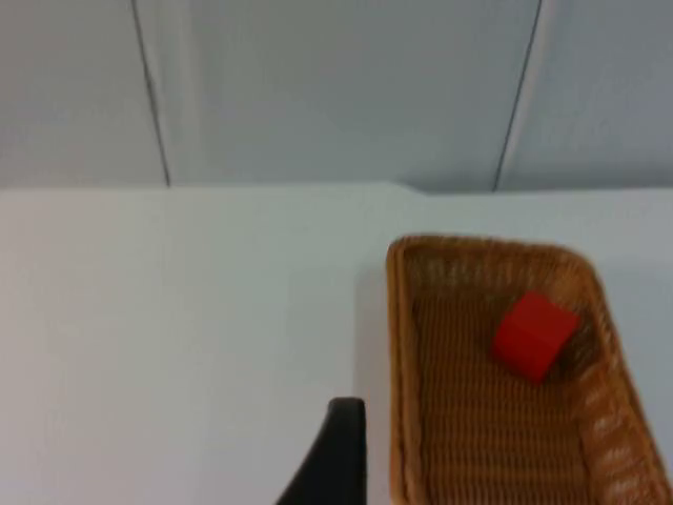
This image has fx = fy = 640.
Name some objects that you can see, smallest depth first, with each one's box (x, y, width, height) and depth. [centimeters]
brown wicker basket: [387, 237, 286, 267], 50.8 cm
red cube: [492, 291, 87, 92], 51.7 cm

